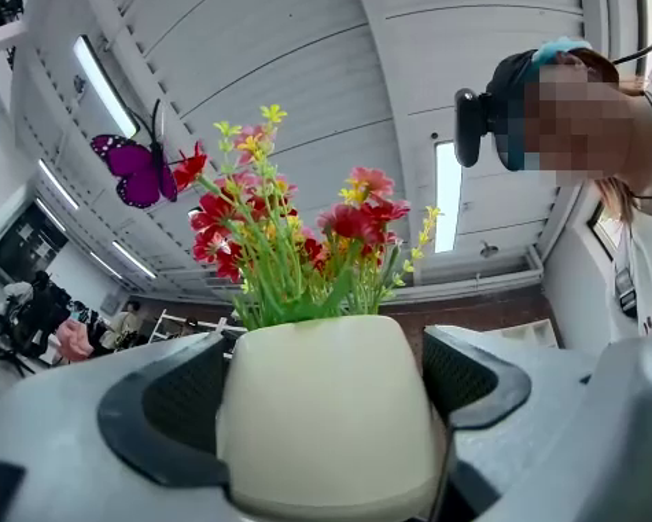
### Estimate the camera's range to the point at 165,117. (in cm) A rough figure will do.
roughly 142cm

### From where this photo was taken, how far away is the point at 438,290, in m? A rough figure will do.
roughly 2.77m

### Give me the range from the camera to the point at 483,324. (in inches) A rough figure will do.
roughly 100in

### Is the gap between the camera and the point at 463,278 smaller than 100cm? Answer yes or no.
no

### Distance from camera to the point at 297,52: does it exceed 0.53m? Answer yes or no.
yes

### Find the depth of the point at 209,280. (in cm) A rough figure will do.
roughly 396cm

